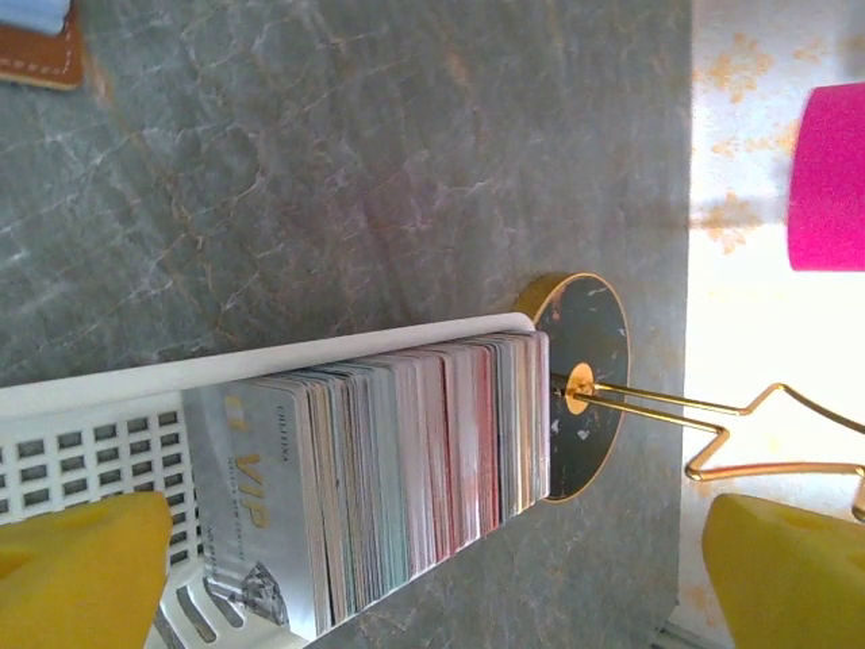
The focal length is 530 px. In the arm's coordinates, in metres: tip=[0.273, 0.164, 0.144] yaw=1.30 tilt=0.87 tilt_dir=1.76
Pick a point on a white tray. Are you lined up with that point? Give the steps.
White tray: pixel (95, 438)
Spot straight below the gripper: (169, 396)
Error right in the picture ≈ -0.024 m
Error up in the picture ≈ -0.009 m
Picture right, in the arm's axes = (cos(yaw), sin(yaw)) = (cos(1.30), sin(1.30)) = (0.267, 0.964)
Picture up, in the arm's axes = (-sin(yaw), cos(yaw)) = (-0.964, 0.267)
Move = error right · picture right + error up · picture up = -0.024 · (0.267, 0.964) + (-0.009) · (-0.964, 0.267) = (0.002, -0.026) m
New position = tip + move = (0.273, 0.164) + (0.002, -0.026) = (0.275, 0.138) m
Distance to move = √(0.002² + (-0.026)²) = 0.026 m
Lined up (within 0.02 m)? 0.026 ≥ 0.02, so no
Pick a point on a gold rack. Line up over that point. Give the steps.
Gold rack: pixel (581, 392)
Spot straight below the gripper: (169, 396)
Error right in the picture ≈ 0.245 m
Error up in the picture ≈ -0.039 m
Picture right, in the arm's axes = (cos(yaw), sin(yaw)) = (cos(1.30), sin(1.30)) = (0.267, 0.964)
Picture up, in the arm's axes = (-sin(yaw), cos(yaw)) = (-0.964, 0.267)
Move = error right · picture right + error up · picture up = 0.245 · (0.267, 0.964) + (-0.039) · (-0.964, 0.267) = (0.103, 0.226) m
New position = tip + move = (0.273, 0.164) + (0.103, 0.226) = (0.376, 0.390) m
Distance to move = √(0.103² + 0.226²) = 0.248 m
Lined up already (within 0.02 m)? 0.248 ≥ 0.02, so no
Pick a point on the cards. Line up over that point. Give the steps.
Cards: pixel (407, 461)
Spot straight below the gripper: (169, 396)
Error right in the picture ≈ 0.061 m
Error up in the picture ≈ -0.026 m
Picture right, in the arm's axes = (cos(yaw), sin(yaw)) = (cos(1.30), sin(1.30)) = (0.267, 0.964)
Picture up, in the arm's axes = (-sin(yaw), cos(yaw)) = (-0.964, 0.267)
Move = error right · picture right + error up · picture up = 0.061 · (0.267, 0.964) + (-0.026) · (-0.964, 0.267) = (0.041, 0.052) m
New position = tip + move = (0.273, 0.164) + (0.041, 0.052) = (0.314, 0.216) m
Distance to move = √(0.041² + 0.052²) = 0.066 m
Lined up already (within 0.02 m)? 0.066 ≥ 0.02, so no
